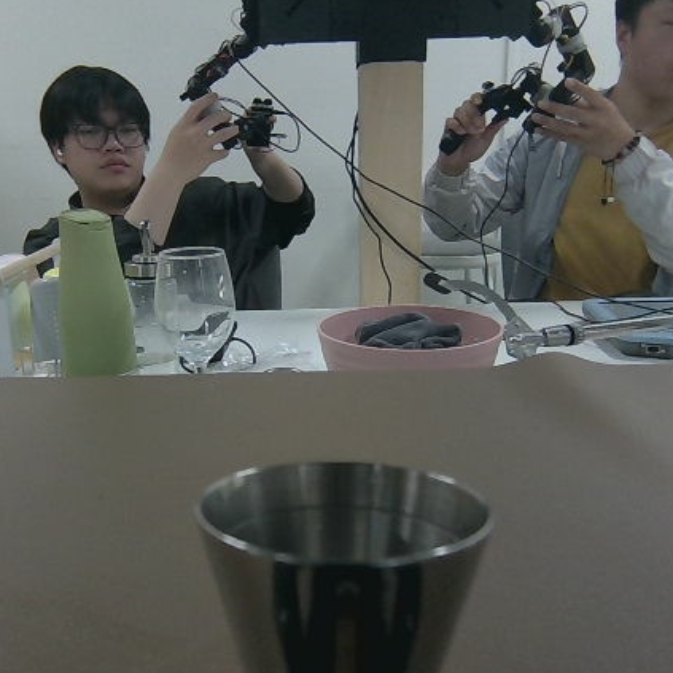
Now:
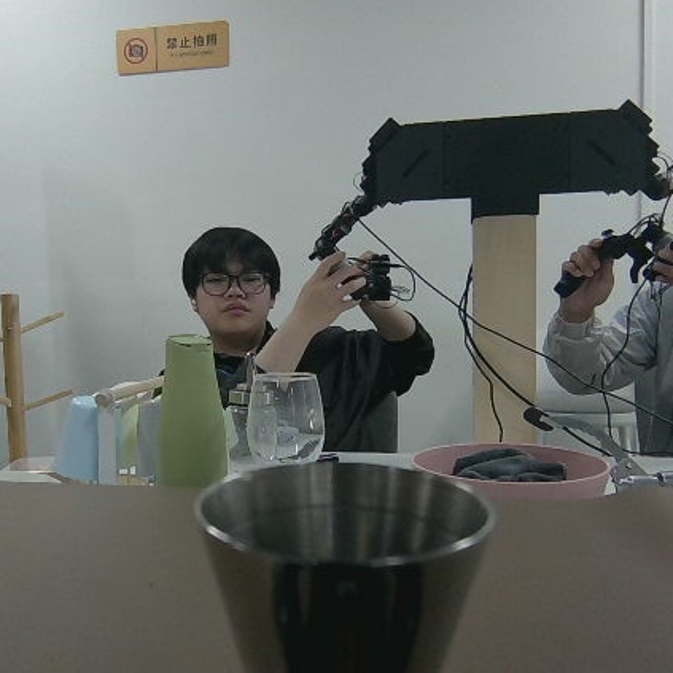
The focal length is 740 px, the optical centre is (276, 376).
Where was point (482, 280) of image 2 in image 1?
[369, 131]
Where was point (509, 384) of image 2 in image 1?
[397, 239]
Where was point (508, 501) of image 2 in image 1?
[416, 372]
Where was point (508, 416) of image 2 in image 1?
[396, 271]
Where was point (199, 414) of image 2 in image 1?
[103, 297]
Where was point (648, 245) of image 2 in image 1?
[526, 96]
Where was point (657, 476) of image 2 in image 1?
[542, 332]
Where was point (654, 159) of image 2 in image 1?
[538, 3]
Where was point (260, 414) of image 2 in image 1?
[168, 293]
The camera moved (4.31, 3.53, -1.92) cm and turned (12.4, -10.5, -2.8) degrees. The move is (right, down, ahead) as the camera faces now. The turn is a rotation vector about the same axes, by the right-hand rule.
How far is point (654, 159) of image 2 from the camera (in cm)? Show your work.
Match in image 1: (538, 3)
Lens distortion: small
Without the rotation = (538, 3) rotated by (-12.4, 10.5, 2.8) degrees = (689, 181)
Disparity in x = 689 - 654 = 35 px
Pixels from centre = 689 - 276 = 413 px
Depth = (focal length · move right - pixels from centre · move ahead) / disparity = (740 · 4.31 - 413 · (-1.92)) / 35 = (3189.4 - (-792.96)) / 35 = 3982.36 / 35 = 113.8 cm
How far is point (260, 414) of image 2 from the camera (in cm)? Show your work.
Match in image 1: (168, 293)
Lens distortion: small
Without the rotation = (168, 293) rotated by (-12.4, 10.5, 2.8) degrees = (305, 452)
Disparity in x = 305 - 260 = 45 px
Pixels from centre = 305 - 276 = 29 px
Depth = (focal length · move right - pixels from centre · move ahead) / disparity = (740 · 4.31 - 29 · (-1.92)) / 45 = (3189.4 - (-55.68)) / 45 = 3245.08 / 45 = 72.1 cm
